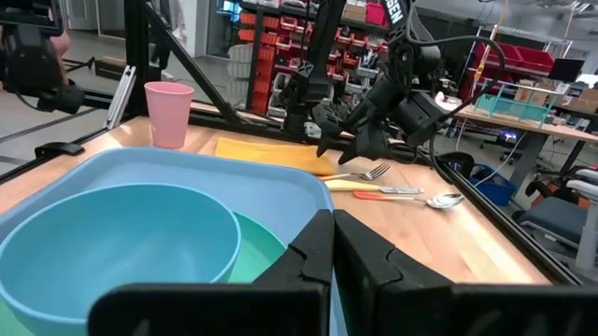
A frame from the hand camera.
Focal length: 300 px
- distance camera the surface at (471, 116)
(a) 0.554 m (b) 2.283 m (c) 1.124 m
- b
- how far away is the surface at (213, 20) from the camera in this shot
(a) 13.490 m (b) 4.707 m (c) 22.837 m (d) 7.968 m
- b
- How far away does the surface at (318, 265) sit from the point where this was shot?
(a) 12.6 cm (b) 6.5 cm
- b
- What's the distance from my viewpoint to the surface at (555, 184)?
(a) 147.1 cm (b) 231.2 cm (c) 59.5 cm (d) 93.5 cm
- b
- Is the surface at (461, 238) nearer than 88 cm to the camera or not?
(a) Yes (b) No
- a
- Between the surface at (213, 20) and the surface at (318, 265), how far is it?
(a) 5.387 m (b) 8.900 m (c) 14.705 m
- a
